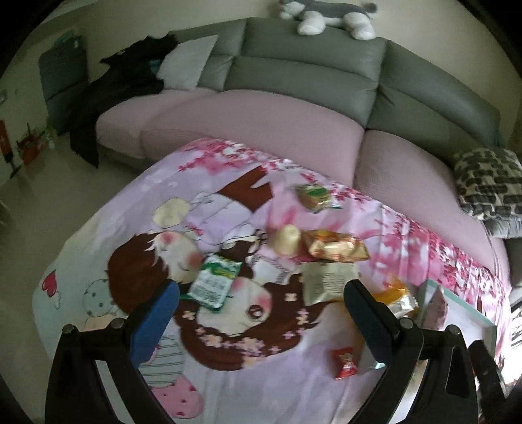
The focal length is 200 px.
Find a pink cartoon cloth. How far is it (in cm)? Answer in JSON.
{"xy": [228, 374], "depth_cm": 17.3}
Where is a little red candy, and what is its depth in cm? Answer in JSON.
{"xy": [345, 363], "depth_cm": 17.6}
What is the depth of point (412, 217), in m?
0.357
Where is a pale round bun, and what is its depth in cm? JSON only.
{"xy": [286, 239], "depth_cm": 26.0}
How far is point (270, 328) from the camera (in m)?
0.213
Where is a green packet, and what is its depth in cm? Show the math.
Position in the image: (214, 283)
Edges: (198, 272), (230, 289)
Span in pixels = √((230 - 198)² + (289 - 272)²) = 36 px
Real span ≈ 4.2 cm
Depth = focal length × real span / span in pixels = 200 × 4.2 / 36 = 23.3 cm
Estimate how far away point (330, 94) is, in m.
0.720
